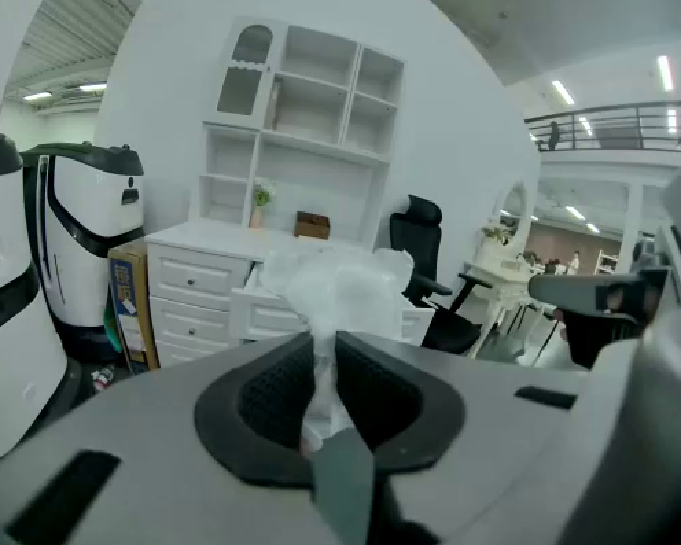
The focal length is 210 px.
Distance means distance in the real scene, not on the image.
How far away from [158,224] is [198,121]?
675 mm

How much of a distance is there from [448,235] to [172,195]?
195.3 cm

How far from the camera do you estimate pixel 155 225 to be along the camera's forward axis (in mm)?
977

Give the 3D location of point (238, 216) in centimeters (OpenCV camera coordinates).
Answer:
(-59.5, -31.7, 108.4)

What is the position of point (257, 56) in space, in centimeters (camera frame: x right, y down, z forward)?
(-38.1, -100.5, 60.9)

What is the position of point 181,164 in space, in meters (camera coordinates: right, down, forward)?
(-0.916, -0.600, 0.889)

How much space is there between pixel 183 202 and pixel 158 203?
174 mm

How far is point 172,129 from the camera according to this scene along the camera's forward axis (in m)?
0.79

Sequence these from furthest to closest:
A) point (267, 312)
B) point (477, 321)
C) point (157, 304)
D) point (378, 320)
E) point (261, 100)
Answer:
point (477, 321) > point (261, 100) > point (157, 304) > point (267, 312) > point (378, 320)

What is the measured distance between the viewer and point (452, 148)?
126.7 cm

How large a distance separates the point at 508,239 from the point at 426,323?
1.72 metres

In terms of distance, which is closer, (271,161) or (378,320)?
(378,320)

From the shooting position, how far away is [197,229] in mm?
754

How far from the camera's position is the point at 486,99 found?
116.5 cm

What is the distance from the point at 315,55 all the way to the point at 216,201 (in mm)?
1071

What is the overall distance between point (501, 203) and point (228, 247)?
82.96 inches

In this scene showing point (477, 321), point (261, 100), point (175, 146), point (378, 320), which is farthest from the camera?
point (477, 321)

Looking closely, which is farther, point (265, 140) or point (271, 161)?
point (271, 161)

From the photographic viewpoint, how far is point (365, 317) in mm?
131

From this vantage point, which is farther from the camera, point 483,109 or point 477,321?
point 477,321

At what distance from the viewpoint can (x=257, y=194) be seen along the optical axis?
3.141ft

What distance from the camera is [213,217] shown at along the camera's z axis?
3.367 feet

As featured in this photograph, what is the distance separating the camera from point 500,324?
2200mm
